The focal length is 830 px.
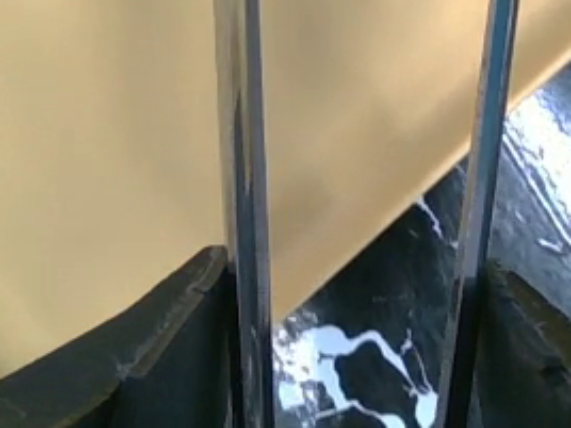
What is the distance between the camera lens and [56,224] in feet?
0.650

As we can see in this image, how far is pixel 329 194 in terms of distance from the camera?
18.9cm

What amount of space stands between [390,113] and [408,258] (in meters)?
0.035

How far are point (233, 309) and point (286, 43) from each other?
2.74 inches

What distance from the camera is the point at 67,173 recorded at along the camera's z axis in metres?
0.195

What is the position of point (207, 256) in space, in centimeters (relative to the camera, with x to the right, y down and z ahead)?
(-1.3, 0.7, 14.4)

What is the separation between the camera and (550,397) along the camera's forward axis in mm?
89

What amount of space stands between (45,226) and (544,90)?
4.67 inches

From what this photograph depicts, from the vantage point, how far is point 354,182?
0.187m

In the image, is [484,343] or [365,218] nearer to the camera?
[484,343]

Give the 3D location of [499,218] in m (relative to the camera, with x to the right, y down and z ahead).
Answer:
(0.050, 0.001, 0.190)

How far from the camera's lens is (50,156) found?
7.65 inches

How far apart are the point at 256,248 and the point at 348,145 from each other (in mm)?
31

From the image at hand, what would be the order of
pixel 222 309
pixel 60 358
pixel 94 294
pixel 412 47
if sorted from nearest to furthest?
pixel 60 358
pixel 222 309
pixel 412 47
pixel 94 294

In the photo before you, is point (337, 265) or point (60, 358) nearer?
point (60, 358)

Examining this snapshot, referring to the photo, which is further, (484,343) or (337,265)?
(337,265)

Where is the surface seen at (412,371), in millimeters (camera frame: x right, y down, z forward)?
(31, 38, 202)

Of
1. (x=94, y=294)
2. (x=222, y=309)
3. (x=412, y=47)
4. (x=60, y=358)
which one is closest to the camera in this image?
(x=60, y=358)

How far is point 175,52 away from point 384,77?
0.047 meters

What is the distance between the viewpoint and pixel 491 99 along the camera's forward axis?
0.581 ft

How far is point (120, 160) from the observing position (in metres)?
0.193

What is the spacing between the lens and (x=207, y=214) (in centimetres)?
19.4

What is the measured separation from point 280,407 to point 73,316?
0.054m
